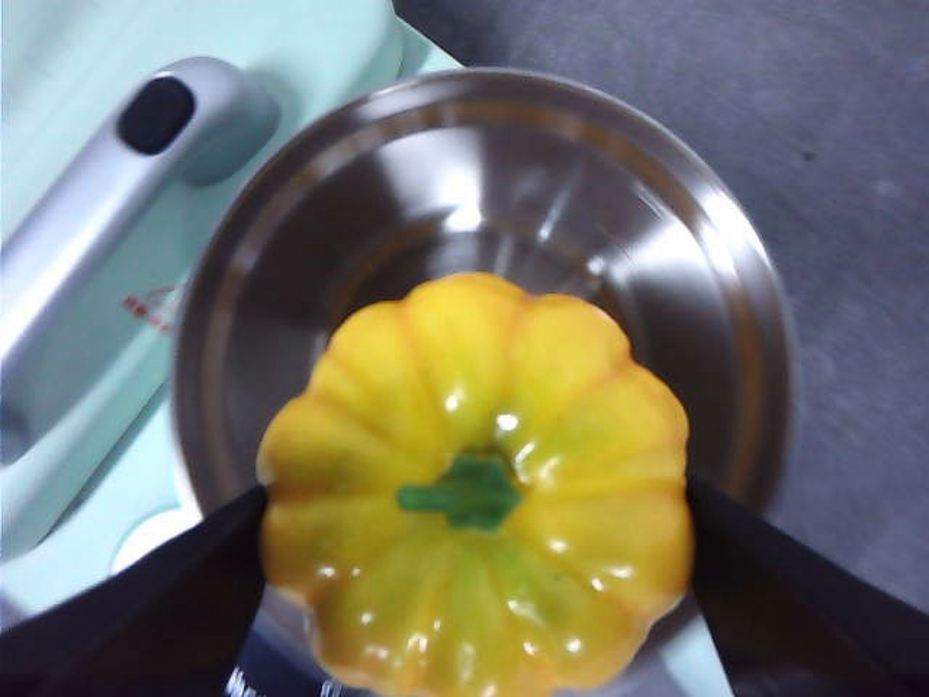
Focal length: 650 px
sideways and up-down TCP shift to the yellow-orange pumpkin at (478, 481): left: 1 mm, then up: 17 mm
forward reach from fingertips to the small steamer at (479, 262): 95 mm
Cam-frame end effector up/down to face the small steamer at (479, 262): up
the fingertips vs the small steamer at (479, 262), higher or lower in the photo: lower
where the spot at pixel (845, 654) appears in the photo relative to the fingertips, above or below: below
